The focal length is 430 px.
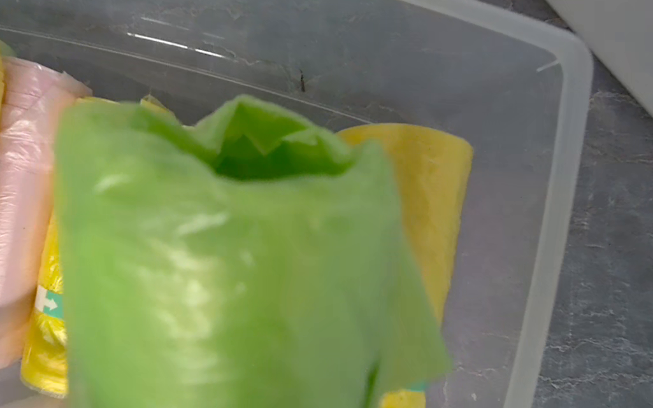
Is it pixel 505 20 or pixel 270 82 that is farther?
pixel 270 82

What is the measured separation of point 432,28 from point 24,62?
0.18m

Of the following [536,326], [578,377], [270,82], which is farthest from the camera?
[578,377]

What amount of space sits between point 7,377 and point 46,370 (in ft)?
0.24

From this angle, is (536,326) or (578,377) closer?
(536,326)

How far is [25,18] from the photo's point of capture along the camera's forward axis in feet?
0.68

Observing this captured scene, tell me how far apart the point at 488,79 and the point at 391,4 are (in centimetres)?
5.9

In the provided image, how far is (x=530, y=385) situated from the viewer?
17.4 cm

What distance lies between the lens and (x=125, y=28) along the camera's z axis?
0.22 metres

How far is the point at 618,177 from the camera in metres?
0.30

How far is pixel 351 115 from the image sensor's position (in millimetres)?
260

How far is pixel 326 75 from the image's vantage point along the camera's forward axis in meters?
0.26

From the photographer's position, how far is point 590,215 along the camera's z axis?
0.30 m

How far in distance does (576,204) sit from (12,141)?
309 mm

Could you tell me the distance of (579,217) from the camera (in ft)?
0.98

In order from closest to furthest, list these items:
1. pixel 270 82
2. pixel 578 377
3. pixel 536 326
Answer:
1. pixel 536 326
2. pixel 270 82
3. pixel 578 377

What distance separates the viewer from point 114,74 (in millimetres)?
222

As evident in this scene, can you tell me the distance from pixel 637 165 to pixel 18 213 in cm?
34.3

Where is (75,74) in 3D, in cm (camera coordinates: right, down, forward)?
(-14.2, -7.0, 21.6)

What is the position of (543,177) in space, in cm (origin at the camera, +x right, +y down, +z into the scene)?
(7.6, -0.9, 18.7)

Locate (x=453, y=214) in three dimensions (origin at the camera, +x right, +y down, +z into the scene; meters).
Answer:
(0.042, 0.003, 0.171)

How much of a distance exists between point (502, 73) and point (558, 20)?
11.6 centimetres

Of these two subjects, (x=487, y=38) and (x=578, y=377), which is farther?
(x=578, y=377)
